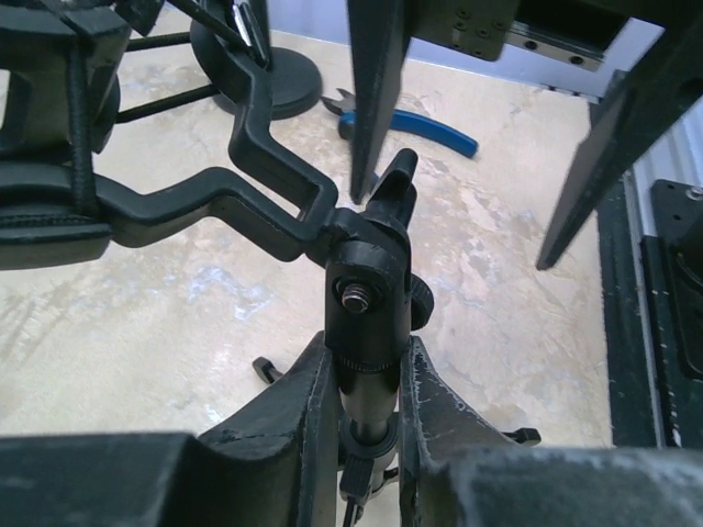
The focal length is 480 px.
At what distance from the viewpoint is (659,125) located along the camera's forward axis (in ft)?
0.468

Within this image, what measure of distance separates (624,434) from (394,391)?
23.3 centimetres

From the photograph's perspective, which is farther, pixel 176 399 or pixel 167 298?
pixel 167 298

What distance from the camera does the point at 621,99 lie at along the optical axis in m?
0.151

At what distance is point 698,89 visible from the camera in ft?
0.441

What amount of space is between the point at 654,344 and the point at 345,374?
11.83 inches

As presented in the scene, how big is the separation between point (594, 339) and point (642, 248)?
0.362 ft

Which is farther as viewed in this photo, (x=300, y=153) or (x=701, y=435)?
(x=300, y=153)

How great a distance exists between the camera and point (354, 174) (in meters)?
0.188

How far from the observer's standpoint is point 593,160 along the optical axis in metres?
0.158

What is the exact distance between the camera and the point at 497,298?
1.114 ft

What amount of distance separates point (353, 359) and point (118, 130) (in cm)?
40.6

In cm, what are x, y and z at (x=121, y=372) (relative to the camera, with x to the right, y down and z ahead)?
(-13.7, 6.6, 29.8)

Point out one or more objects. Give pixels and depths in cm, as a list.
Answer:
- small black mic mount (366, 298): 10.0 cm

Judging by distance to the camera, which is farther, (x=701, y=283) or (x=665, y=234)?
(x=665, y=234)

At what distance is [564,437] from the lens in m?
0.278

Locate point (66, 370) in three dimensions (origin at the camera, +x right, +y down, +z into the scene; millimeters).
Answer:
(-169, 64, 298)

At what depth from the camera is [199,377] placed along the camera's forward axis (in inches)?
11.72
